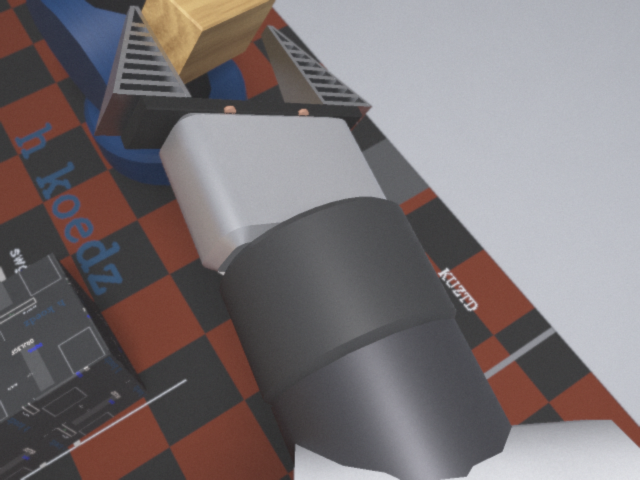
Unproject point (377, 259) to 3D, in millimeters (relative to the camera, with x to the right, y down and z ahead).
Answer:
(17, 6, 198)

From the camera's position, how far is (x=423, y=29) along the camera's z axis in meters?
1.38

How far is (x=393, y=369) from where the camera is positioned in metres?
0.18

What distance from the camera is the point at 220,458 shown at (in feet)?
1.24

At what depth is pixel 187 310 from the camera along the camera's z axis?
0.42m

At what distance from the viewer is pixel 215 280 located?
1.416ft

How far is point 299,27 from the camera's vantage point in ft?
4.56

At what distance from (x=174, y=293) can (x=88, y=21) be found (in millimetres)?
172

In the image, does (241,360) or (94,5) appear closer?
(94,5)

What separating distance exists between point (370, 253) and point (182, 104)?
84 mm

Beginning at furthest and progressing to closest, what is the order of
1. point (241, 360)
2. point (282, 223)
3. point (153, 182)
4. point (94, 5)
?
point (153, 182)
point (241, 360)
point (94, 5)
point (282, 223)

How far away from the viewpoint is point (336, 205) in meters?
0.20

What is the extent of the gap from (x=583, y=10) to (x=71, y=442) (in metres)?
1.37

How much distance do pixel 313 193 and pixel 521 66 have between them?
121.2 cm

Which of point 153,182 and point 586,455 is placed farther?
point 153,182

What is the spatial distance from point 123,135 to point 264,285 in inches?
3.04

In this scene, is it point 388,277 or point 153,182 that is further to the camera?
point 153,182

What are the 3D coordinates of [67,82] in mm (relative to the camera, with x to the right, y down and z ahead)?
(-199, -124, 517)

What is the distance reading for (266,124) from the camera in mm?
237

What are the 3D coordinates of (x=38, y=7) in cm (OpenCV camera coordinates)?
(-15.9, -13.1, 37.0)

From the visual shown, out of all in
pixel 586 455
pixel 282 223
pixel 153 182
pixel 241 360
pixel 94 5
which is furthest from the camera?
pixel 153 182

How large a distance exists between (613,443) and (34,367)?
26.6 cm

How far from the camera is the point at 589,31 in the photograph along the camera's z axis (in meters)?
1.36
